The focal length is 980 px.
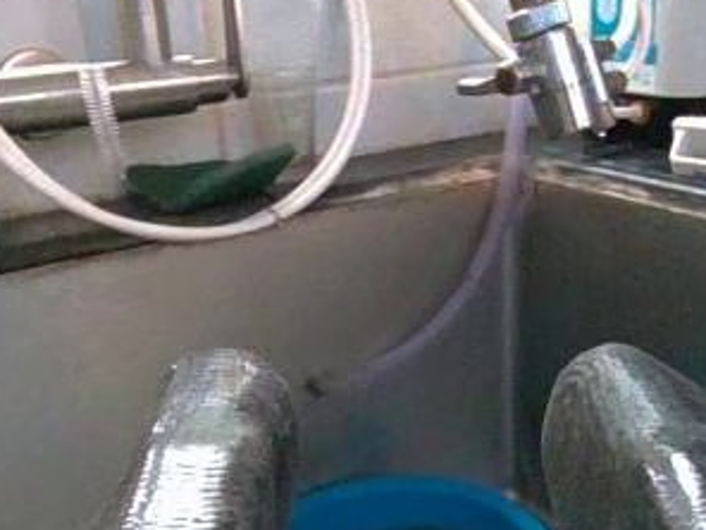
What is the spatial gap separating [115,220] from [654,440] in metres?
0.394

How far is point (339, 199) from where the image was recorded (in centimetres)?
51.6

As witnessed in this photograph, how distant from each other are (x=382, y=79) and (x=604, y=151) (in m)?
0.136

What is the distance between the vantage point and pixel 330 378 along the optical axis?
0.533 m

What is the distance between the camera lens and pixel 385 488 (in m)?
0.534

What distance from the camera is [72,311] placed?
456 millimetres

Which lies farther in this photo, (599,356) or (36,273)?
(36,273)

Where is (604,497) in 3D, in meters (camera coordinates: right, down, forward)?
(0.021, 0.020, 0.080)

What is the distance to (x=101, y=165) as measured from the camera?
0.481 m

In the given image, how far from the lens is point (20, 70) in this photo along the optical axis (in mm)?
447

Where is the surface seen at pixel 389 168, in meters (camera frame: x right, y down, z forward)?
(0.021, -0.055, 0.558)

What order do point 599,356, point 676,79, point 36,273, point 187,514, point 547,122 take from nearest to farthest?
point 187,514
point 599,356
point 547,122
point 36,273
point 676,79

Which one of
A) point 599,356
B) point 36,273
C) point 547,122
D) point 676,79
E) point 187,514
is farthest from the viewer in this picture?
point 676,79

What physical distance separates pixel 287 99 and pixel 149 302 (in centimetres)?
14.1

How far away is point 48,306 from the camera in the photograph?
0.450 meters

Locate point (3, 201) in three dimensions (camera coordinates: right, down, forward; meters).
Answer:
(-0.173, -0.030, 0.475)

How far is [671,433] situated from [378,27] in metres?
0.517

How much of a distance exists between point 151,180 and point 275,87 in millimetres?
88

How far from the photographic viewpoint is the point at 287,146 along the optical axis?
50.0 centimetres

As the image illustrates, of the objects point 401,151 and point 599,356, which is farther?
point 401,151

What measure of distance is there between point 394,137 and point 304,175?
0.085m

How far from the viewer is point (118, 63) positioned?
0.496 metres

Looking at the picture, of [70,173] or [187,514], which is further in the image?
[70,173]
